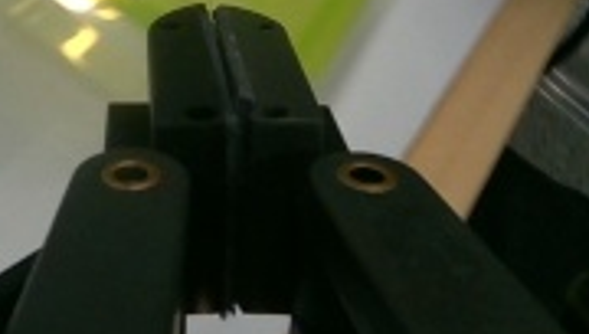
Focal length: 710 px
State how much farther from the camera the spot at pixel (253, 178) is than the spot at pixel (80, 289). (in m) Return JSON.
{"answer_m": 0.029}
Which one is less deep in the scene, the spot at pixel (364, 168) or the spot at pixel (427, 24)? Return JSON.
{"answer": "spot at pixel (364, 168)"}
How far is the spot at pixel (214, 279) from where the picture was taken (m)? Return JSON.
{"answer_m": 0.093}
Report the point-to-point distance between the spot at pixel (214, 279) and the spot at pixel (80, 289). (in m) Return JSON.
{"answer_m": 0.034}
Out of the spot at pixel (381, 90) and the spot at pixel (142, 67), which one is the farther away? Return JSON.
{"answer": "spot at pixel (381, 90)"}
Next, the distance between the spot at pixel (142, 67) and the spot at pixel (381, 90). (in m) Return JSON.
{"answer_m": 0.087}
